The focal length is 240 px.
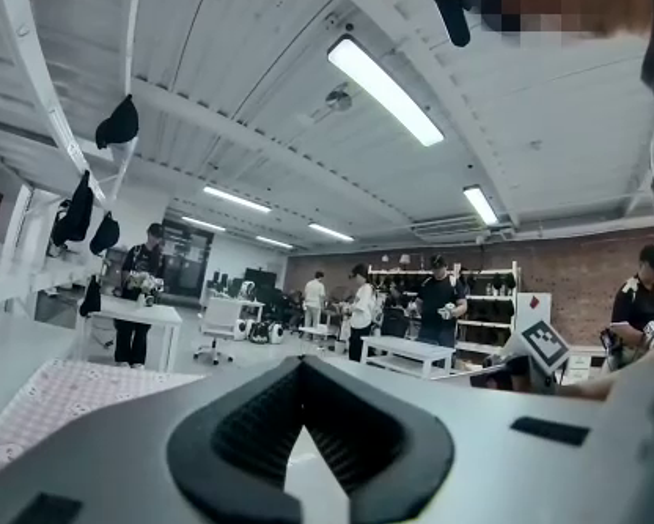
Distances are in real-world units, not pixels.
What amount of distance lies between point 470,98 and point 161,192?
515.7 cm

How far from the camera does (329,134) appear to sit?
2374 mm

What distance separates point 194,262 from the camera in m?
4.349

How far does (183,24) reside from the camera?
1074 mm

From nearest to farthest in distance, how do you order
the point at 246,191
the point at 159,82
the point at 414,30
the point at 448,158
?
the point at 414,30 → the point at 159,82 → the point at 448,158 → the point at 246,191

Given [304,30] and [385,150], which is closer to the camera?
[304,30]

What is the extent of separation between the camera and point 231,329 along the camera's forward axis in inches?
113.82

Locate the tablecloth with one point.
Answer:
(58,400)

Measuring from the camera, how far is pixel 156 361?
7.408 feet

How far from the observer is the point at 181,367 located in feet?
7.670

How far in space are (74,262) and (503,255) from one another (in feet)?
24.030

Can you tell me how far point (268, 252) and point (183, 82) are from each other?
356.4cm

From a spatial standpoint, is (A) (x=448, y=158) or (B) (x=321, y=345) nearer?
(A) (x=448, y=158)

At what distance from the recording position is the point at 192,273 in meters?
4.343

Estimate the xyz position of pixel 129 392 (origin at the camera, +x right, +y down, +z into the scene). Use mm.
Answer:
(-703, 512, 658)

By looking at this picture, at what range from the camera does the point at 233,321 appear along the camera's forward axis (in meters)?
2.906

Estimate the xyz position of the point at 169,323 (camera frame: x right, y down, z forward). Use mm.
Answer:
(-1183, 499, 1570)

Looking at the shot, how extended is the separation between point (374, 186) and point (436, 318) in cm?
197.1
